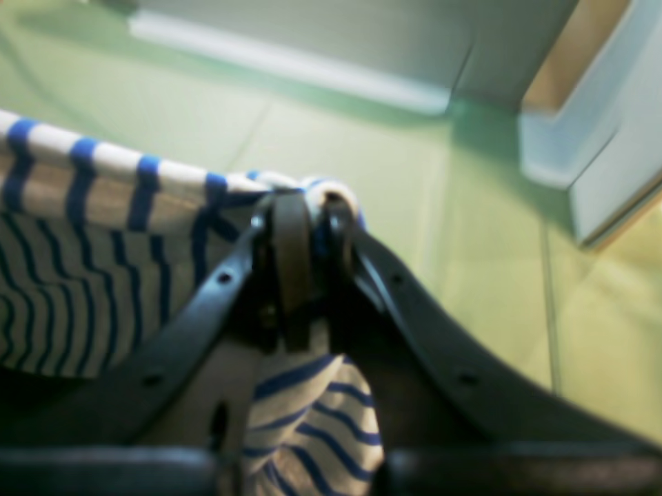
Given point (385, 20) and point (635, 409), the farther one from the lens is point (385, 20).
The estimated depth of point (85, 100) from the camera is 20 inches.
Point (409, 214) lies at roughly 18 inches from the camera.
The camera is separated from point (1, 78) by 20 inches.
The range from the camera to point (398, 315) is 3 inches.
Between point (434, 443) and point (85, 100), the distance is 24 inches.
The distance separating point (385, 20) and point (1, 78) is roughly 22 inches.
